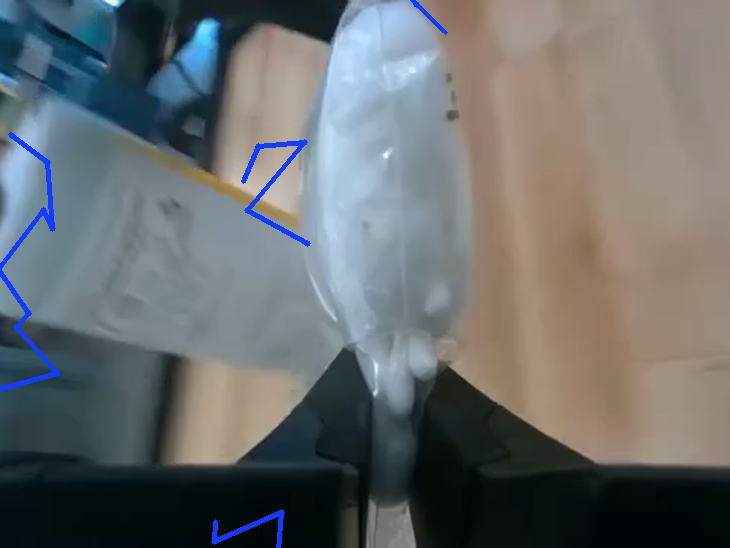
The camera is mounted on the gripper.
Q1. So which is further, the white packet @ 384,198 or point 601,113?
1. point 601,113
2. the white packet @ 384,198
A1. 1

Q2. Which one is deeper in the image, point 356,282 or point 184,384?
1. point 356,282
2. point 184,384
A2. 2

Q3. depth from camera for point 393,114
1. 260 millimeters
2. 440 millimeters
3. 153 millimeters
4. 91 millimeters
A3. 4

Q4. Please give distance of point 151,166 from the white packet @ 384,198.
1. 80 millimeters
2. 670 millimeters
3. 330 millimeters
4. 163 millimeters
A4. 4

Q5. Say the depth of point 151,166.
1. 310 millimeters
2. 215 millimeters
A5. 2

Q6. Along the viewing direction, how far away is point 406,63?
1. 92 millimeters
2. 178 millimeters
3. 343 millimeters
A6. 1

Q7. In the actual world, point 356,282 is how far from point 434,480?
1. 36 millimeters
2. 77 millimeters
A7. 1

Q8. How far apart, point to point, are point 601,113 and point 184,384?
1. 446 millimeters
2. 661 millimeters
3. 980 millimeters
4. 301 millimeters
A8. 1

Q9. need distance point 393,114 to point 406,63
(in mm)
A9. 11 millimeters

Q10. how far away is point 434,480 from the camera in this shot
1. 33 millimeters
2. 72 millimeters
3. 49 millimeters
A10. 2

